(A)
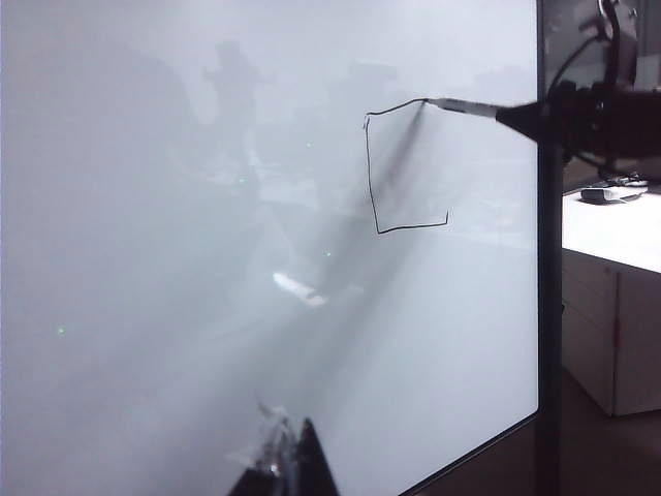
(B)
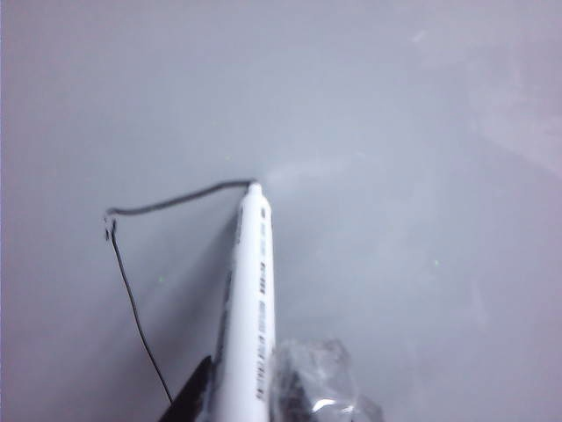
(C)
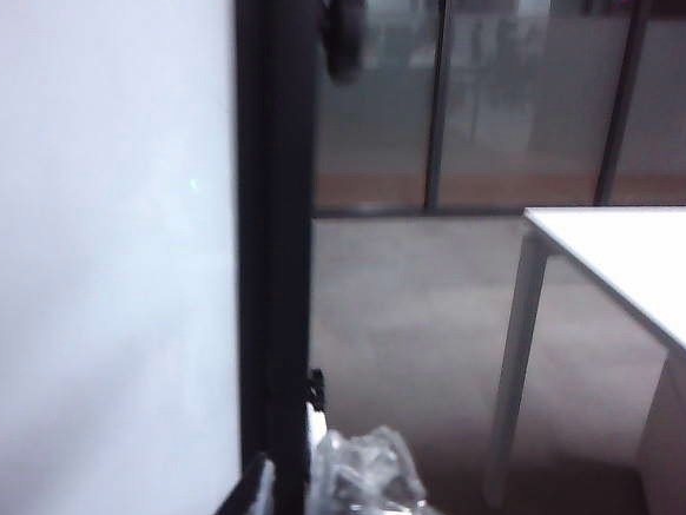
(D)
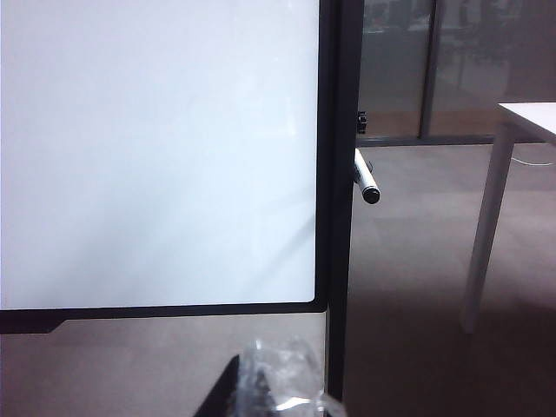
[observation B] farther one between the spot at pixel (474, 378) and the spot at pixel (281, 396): spot at pixel (474, 378)
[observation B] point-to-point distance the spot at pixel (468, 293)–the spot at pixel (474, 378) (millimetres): 46
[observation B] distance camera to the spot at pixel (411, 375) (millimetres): 199
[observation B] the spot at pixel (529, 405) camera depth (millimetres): 197
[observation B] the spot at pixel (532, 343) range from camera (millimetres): 188
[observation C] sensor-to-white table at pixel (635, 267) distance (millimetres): 826
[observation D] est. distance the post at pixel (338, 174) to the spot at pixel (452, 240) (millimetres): 1759
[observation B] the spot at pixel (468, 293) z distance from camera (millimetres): 185
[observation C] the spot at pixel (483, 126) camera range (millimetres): 3081
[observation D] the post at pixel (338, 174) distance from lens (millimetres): 405
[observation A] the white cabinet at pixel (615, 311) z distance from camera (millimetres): 1613
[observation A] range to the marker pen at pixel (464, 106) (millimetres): 571
